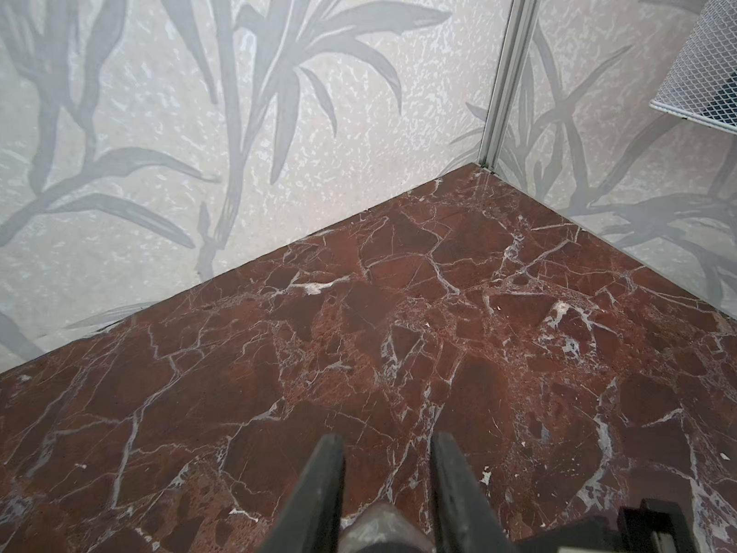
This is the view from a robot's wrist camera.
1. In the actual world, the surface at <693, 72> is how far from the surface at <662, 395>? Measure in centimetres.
33.9 centimetres.
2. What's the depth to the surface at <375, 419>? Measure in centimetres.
32.8 centimetres.
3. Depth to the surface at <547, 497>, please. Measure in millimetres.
276 millimetres.
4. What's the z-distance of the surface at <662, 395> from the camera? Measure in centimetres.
32.9 centimetres.
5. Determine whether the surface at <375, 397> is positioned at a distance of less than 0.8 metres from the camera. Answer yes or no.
Yes.
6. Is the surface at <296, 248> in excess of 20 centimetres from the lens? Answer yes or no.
Yes.
